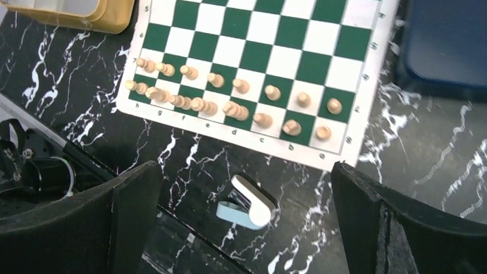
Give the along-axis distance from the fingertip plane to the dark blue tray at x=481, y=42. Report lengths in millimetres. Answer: Around 194mm
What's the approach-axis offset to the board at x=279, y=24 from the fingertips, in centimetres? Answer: Around 26.3cm
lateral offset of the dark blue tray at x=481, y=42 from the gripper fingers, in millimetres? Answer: Right 244mm
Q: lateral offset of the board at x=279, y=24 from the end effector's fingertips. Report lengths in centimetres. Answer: Right 3.5cm
